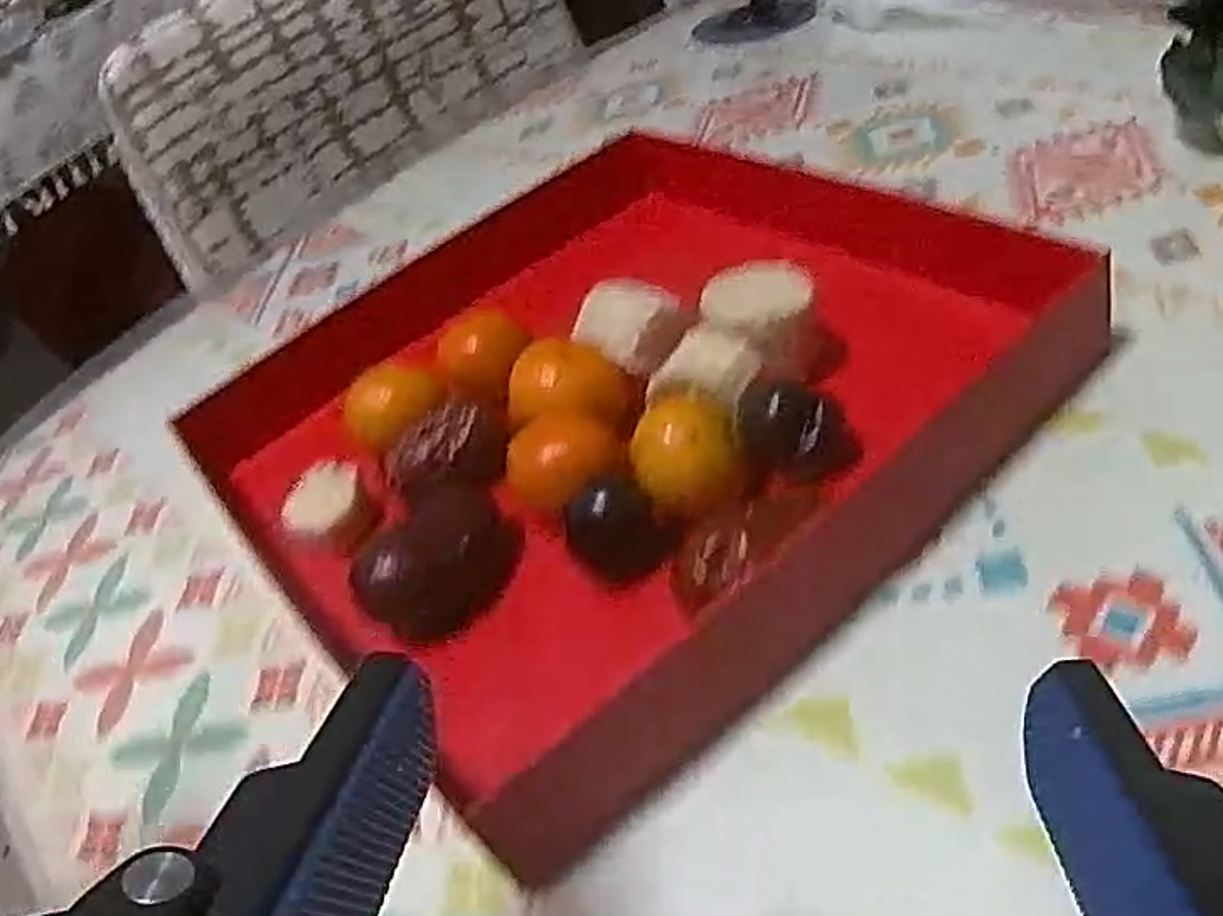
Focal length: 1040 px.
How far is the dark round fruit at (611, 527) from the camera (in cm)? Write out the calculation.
True span ≈ 2.8 cm
Endpoints: (583, 489), (647, 574)
Apparent span = √((647 - 583)² + (574 - 489)²) = 106 px
Distance = focal length × true span / apparent span = 1040 × 2.8 / 106 = 27.5 cm
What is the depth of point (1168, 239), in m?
0.348
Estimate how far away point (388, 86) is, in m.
0.767
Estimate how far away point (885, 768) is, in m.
0.216
